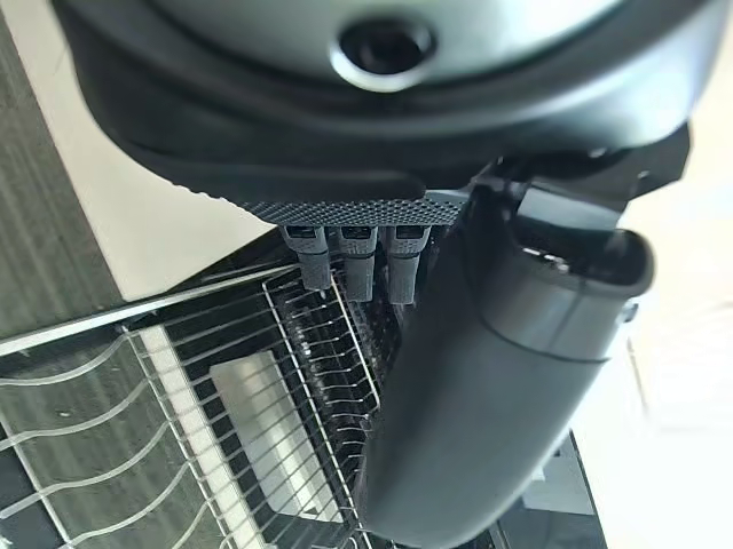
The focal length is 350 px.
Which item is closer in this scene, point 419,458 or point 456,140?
point 456,140

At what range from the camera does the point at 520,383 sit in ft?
0.198

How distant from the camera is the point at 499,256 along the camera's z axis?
5.5 centimetres

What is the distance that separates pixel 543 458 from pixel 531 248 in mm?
44

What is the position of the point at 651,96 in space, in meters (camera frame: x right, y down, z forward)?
(0.034, -0.024, 0.043)

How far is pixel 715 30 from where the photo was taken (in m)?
0.040

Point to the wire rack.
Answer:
(218,400)

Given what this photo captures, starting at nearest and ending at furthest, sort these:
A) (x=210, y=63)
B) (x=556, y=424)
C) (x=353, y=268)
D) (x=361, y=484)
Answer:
(x=210, y=63) → (x=556, y=424) → (x=361, y=484) → (x=353, y=268)

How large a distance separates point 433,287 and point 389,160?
0.027 metres

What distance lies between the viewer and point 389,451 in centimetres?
8.0

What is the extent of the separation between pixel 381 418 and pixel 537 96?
0.072m

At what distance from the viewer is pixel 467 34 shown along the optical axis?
39mm

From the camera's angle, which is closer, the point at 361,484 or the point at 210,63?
the point at 210,63

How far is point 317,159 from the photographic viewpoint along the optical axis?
53 mm

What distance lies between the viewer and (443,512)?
0.266ft

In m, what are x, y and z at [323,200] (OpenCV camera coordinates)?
(-0.011, -0.017, 0.067)

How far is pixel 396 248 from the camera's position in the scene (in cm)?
14.9

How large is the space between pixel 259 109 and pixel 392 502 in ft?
0.286
